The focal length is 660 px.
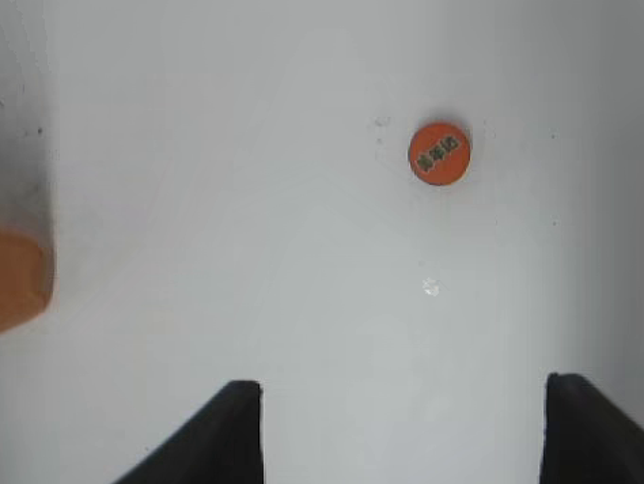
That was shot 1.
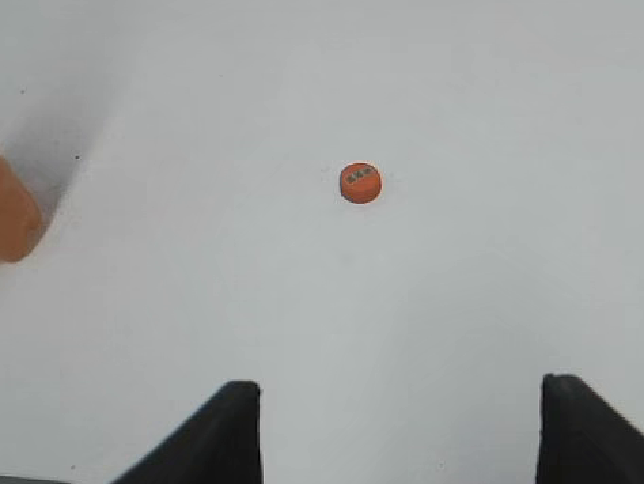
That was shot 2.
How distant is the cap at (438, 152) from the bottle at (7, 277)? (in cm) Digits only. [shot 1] 22.0
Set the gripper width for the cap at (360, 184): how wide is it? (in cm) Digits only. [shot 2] 2.9
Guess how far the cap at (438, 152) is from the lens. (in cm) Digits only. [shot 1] 29.9
